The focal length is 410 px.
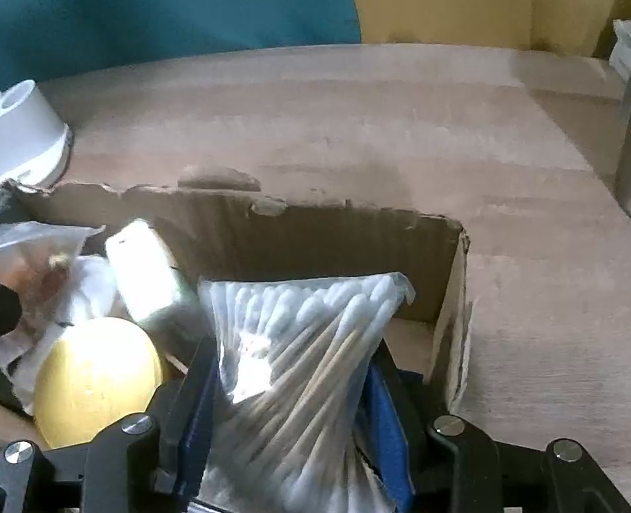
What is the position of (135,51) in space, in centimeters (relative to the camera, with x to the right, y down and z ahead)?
(-20.7, -23.9, 40.0)

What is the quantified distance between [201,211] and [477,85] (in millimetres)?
250

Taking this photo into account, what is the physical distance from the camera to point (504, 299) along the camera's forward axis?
0.18 meters

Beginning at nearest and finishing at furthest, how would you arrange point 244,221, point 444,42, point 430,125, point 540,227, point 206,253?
point 244,221, point 206,253, point 540,227, point 430,125, point 444,42

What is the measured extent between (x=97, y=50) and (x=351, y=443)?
50.6 cm

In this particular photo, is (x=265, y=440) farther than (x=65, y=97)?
No

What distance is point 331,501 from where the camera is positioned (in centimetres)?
9.2

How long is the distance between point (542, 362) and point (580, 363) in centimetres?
2.0

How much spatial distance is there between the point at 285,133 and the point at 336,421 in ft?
0.75

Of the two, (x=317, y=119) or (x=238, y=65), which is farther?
(x=238, y=65)

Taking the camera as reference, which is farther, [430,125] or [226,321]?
[430,125]

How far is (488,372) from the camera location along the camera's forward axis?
165 mm

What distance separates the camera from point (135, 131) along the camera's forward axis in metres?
0.33

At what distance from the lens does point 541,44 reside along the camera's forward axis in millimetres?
308

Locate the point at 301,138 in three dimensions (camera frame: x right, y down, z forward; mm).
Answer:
(-9, -83, 280)

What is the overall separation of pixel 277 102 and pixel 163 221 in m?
0.18

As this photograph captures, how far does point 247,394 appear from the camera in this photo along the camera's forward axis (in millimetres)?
110

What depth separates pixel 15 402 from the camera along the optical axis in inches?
6.29

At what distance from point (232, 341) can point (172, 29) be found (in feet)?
1.27

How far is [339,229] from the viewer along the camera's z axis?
0.14m

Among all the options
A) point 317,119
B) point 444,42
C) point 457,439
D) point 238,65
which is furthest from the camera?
point 238,65

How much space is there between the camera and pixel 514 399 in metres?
0.15

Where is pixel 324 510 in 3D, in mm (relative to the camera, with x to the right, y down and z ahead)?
(3, 65, 90)
